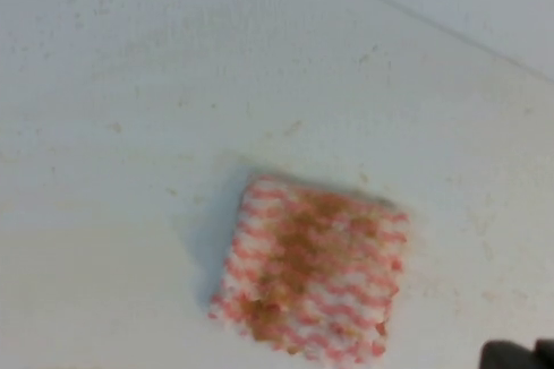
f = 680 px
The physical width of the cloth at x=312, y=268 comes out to 11cm.
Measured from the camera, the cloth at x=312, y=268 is 44cm away.
